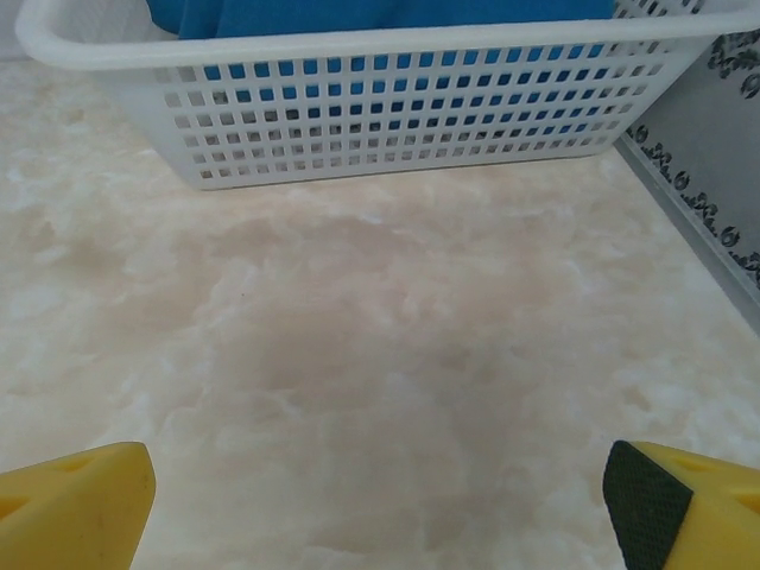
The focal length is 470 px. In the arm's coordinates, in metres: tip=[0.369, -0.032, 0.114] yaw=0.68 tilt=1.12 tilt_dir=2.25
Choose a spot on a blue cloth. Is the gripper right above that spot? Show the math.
Blue cloth: at (188, 18)
Spot straight below the gripper: (379, 553)
Offset right in the image ~ -0.100 m
Offset up in the image ~ 0.230 m
Image right, in the arm's axes = (cos(yaw), sin(yaw)) = (cos(0.68), sin(0.68)) = (0.778, 0.629)
Image up, in the arm's axes = (-sin(yaw), cos(yaw)) = (-0.629, 0.778)
Move = offset right * image right + offset up * image up = -0.100 * (0.778, 0.629) + 0.230 * (-0.629, 0.778) = (-0.222, 0.116) m
Goal = tip + move = (0.369, -0.032) + (-0.222, 0.116) = (0.147, 0.084) m
Length of the move = sqrt((-0.222)**2 + 0.116**2) = 0.250 m
Lined up (within 0.02 m)? 0.250 >= 0.02, so no
